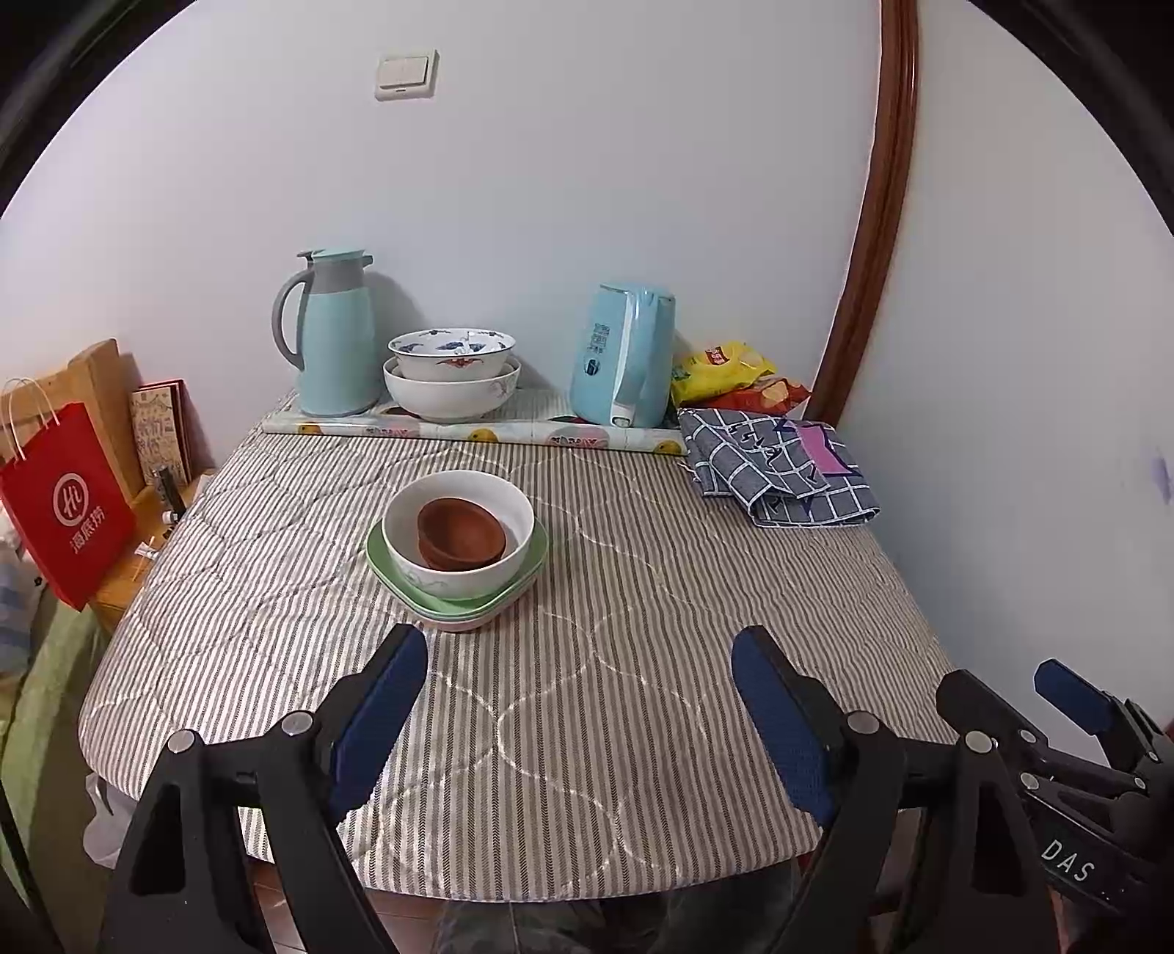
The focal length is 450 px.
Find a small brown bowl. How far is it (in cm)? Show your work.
Position in the image: (458, 531)
Opposite edges: (417, 534), (505, 534)
Size in the image = 505 - 417 = 88 px
True size ≈ 7.1 cm
Distance = focal length * true size / size in the image = 450 * 7.1 / 88 = 36.3 cm
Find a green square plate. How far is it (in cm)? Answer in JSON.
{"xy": [450, 610], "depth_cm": 32.4}
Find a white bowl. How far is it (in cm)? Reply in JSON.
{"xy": [483, 488], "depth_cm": 38.9}
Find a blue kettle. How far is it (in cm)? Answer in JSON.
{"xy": [621, 379], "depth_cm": 54.0}
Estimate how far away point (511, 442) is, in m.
0.58
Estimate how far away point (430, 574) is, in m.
0.30
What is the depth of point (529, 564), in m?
0.37
